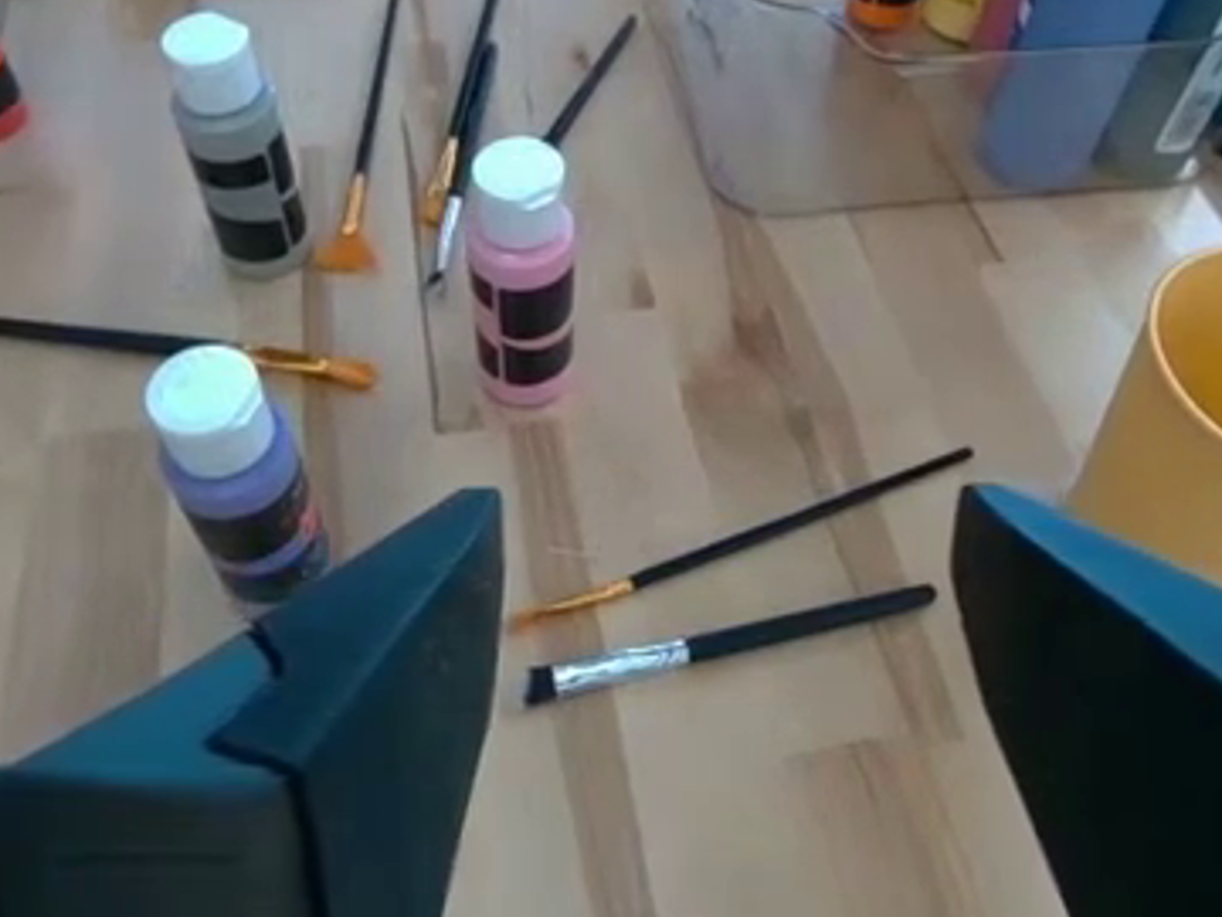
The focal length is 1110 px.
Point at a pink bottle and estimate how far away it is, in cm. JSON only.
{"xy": [524, 246], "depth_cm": 32.8}
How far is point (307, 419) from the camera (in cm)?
38.0
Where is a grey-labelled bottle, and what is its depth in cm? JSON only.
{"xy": [229, 123], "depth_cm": 36.1}
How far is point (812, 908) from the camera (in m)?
0.295
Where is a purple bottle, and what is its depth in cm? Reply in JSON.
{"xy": [229, 453], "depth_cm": 26.8}
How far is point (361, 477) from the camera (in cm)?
36.8
